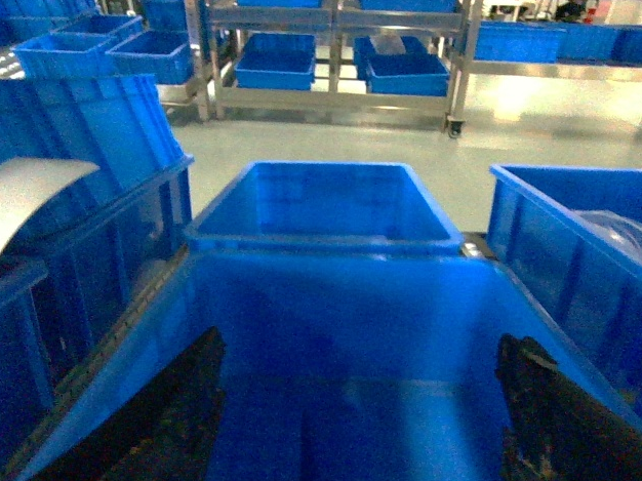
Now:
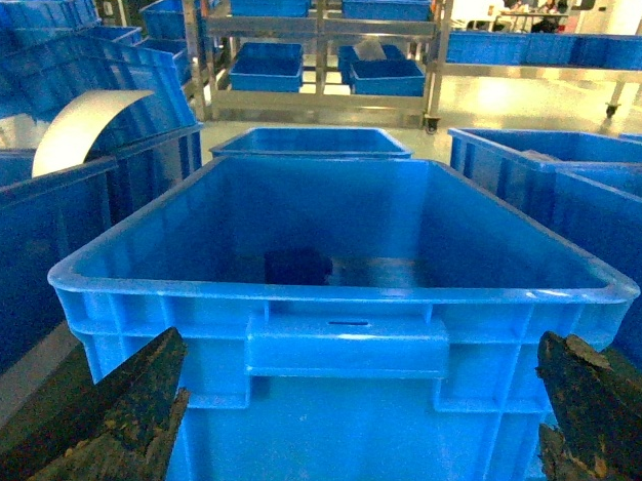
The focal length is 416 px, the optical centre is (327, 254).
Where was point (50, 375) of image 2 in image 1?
out of view
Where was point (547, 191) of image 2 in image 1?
out of view
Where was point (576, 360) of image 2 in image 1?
on the gripper
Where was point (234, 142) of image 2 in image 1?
[225, 199]
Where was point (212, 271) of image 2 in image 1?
hidden
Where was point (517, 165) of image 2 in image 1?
[600, 254]
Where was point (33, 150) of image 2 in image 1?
out of view
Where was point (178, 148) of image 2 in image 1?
[158, 196]
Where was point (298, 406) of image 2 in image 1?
out of view
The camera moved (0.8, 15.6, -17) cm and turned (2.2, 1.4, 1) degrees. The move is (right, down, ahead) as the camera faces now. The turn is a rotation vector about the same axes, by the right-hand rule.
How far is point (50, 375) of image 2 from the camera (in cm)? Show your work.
In image 1: out of view, so can't triangulate
Depth by eye: about 35.7 cm
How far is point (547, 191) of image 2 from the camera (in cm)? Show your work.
In image 1: out of view, so can't triangulate
Depth by eye: about 58.2 cm
